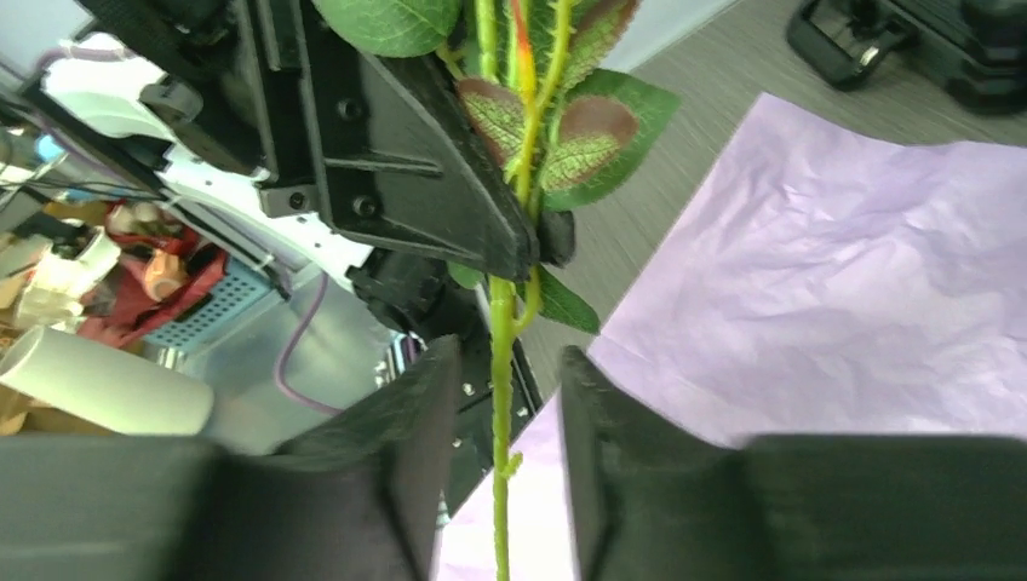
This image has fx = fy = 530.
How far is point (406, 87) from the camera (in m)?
0.133
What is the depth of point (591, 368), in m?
0.117
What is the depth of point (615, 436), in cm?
8.0
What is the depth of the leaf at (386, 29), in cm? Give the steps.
Physical span ~ 3.1 cm
Endpoints: (332, 29), (453, 29)
Span in pixels = 453 - 332 = 121 px
Depth = focal length * physical span / span in pixels = 530 * 3.1 / 121 = 13.6 cm
